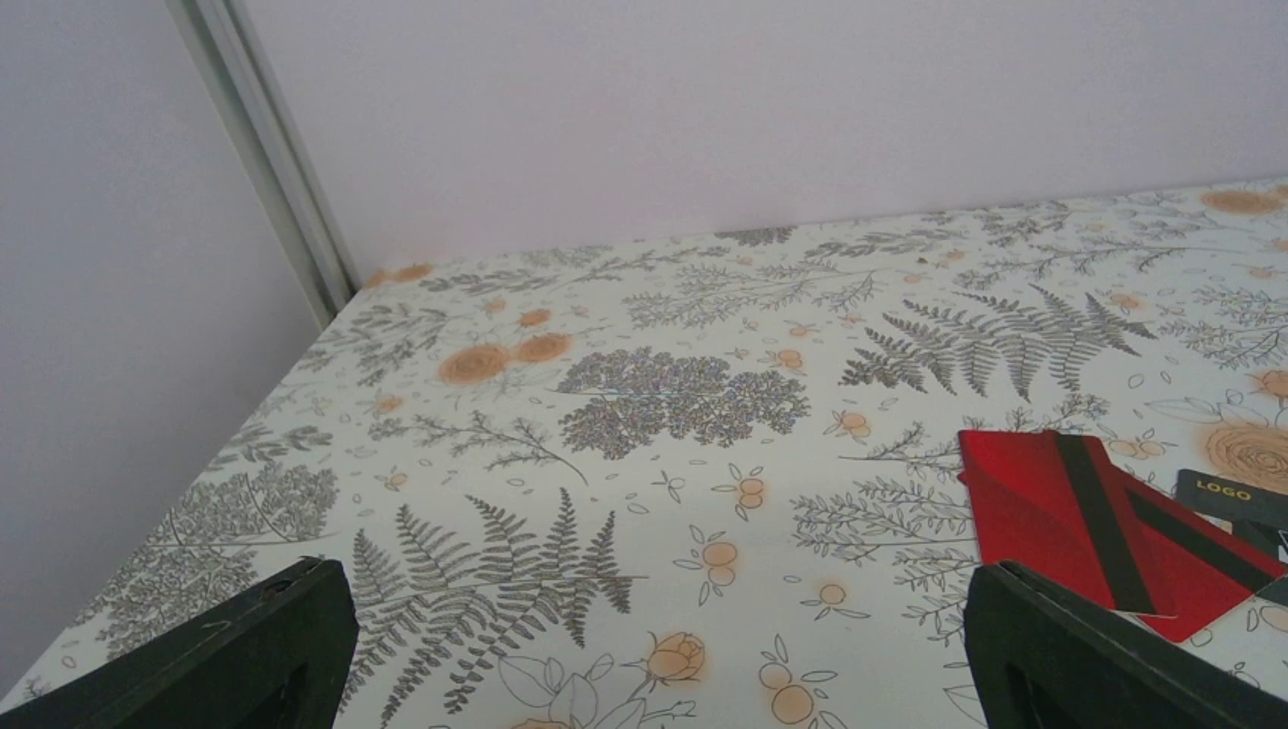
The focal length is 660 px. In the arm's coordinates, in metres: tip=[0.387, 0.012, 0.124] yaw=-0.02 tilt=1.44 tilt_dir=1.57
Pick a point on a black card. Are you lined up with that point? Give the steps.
Black card: at (1229, 495)
Going straight down, the gripper lands: below the image
Gap right in the image ≈ 0.194 m
Gap up in the image ≈ 0.114 m
Image right, in the arm's axes = (cos(yaw), sin(yaw)) = (cos(-0.02), sin(-0.02)) = (1.000, -0.020)
Image up, in the arm's axes = (-sin(yaw), cos(yaw)) = (0.020, 1.000)
Move = gap right · image right + gap up · image up = 0.194 · (1.000, -0.020) + 0.114 · (0.020, 1.000) = (0.196, 0.110) m
Target = tip + move = (0.387, 0.012) + (0.196, 0.110) = (0.583, 0.122) m
Length of the move = √(0.196² + 0.110²) = 0.225 m
Lined up (within 0.02 m)? 0.225 ≥ 0.02, so no
